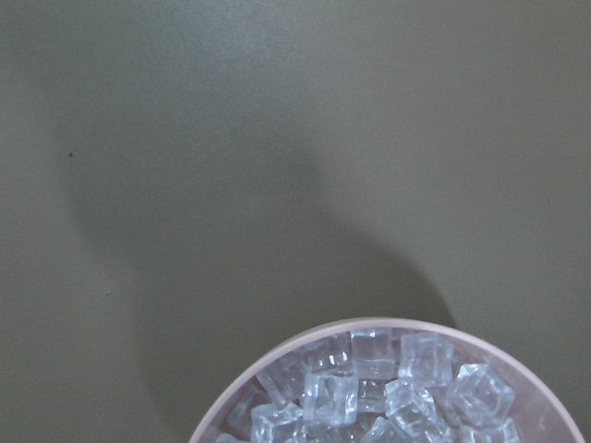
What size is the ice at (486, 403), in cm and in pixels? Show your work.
Actual size ≈ 3.5 cm
Opposite edges: (458, 374), (503, 421)
Apparent size = √((503 − 458)² + (421 − 374)²) = 65 px
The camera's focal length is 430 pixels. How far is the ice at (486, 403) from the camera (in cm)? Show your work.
Distance from the camera = focal length × actual size ÷ apparent size = 430 × 3.5 ÷ 65 = 23.2 cm
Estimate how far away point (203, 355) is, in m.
0.29
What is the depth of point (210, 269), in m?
0.29
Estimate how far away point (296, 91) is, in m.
0.29
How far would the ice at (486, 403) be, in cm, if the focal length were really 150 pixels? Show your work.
Distance from the camera = focal length × actual size ÷ apparent size = 150 × 3.5 ÷ 65 = 8.1 cm
